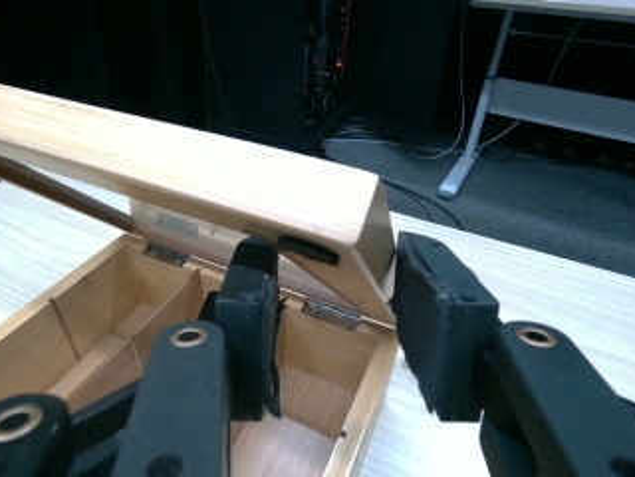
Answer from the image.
Estimate the distance from the camera to the surface at 592,191. Answer in m. Return JSON. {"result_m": 2.08}
Tell me whether the lid at 139,158 is closer to the camera than the surface at 266,54. Return JSON. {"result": true}
Need depth of the surface at 46,362 from the camera. Answer in m. Return JSON. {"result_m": 0.29}
Compute the depth of the surface at 387,114 in camera coordinates. Answer in m. Return JSON. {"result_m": 2.30}
Okay, the surface at 582,92 versus the surface at 550,146: which one's closer to the camera? Return JSON. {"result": "surface at 582,92"}
Roughly how far is the surface at 332,40 from the lid at 139,158 in the actual scene, in m? Return JSON. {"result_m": 2.17}
What depth does the camera see the surface at 332,40 at, in m? Return JSON. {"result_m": 2.05}
